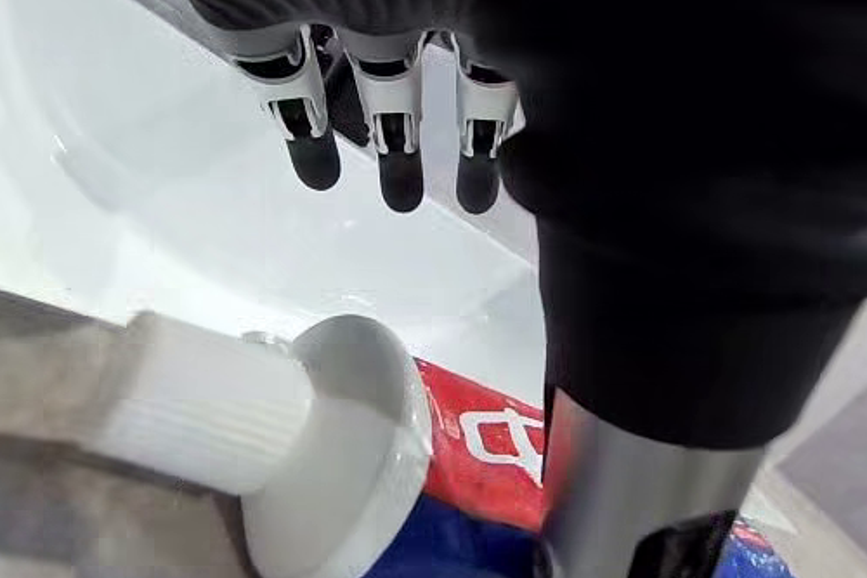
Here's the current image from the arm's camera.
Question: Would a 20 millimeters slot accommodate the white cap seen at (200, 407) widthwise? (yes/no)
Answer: No.

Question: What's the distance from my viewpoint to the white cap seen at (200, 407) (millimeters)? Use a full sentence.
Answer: The white cap seen at (200, 407) has a depth from the camera of 85 millimeters.

